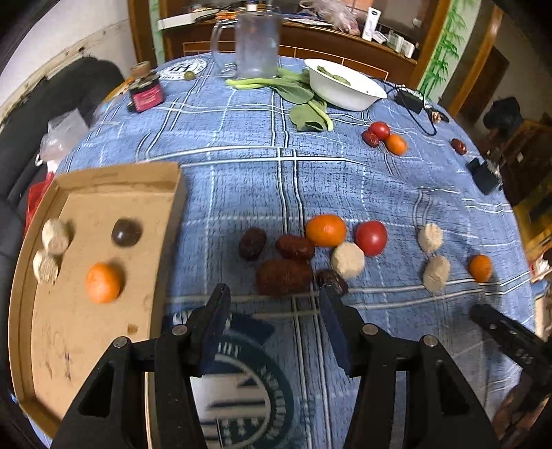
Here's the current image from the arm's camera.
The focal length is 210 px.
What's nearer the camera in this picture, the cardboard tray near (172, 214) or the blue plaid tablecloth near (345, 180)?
the cardboard tray
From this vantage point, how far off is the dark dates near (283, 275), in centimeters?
14.7cm
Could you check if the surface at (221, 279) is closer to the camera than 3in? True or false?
false
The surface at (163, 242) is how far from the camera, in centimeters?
13.6cm
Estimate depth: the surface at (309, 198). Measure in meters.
0.204m
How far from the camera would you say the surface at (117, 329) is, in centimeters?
12.7cm
